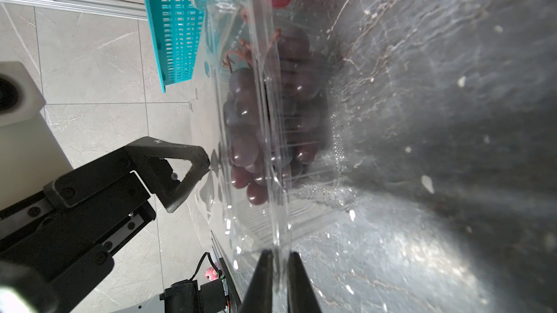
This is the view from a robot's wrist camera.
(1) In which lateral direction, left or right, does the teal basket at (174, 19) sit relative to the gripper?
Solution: Left
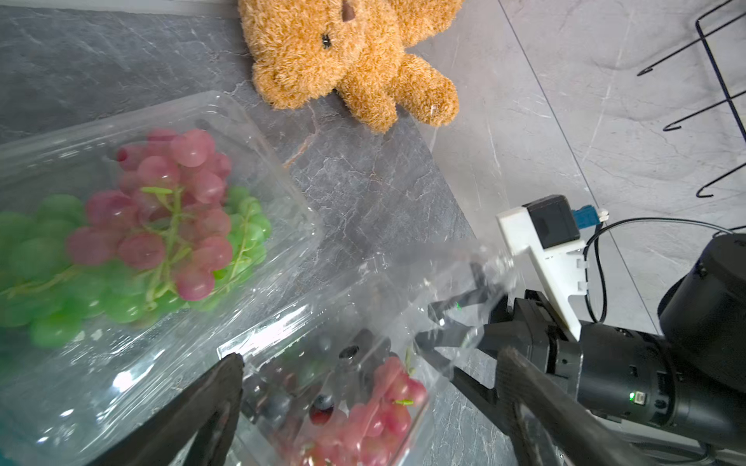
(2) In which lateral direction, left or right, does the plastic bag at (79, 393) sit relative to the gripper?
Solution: Left
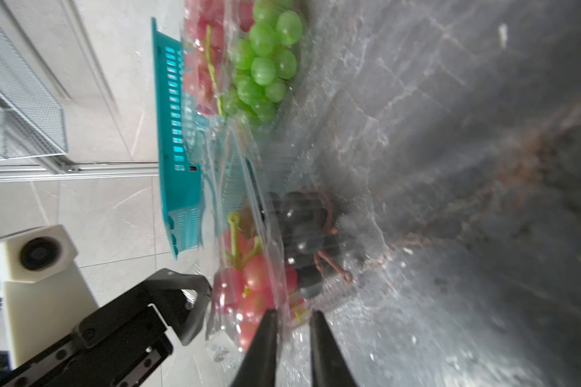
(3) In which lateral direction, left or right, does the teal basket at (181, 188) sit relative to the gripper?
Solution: Left
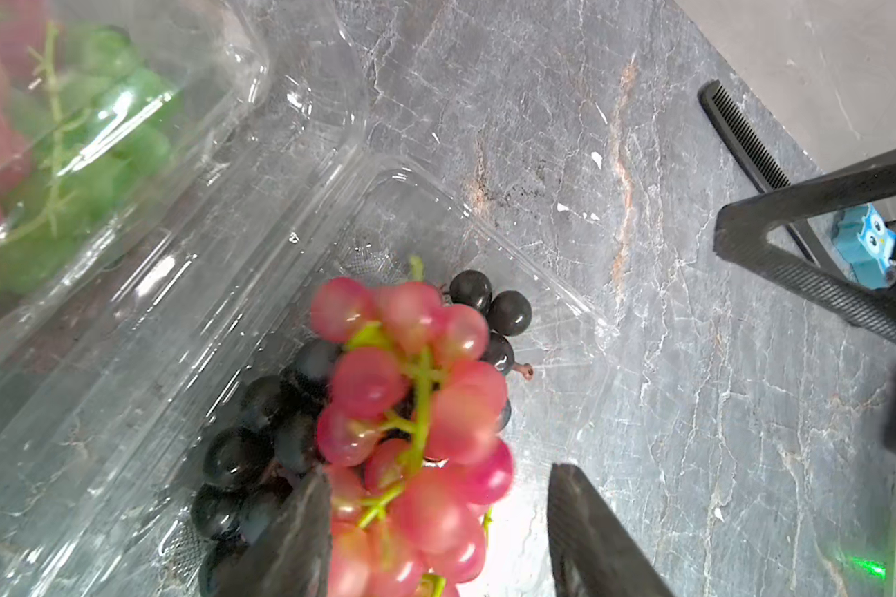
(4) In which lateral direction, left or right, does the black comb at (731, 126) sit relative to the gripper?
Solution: Right
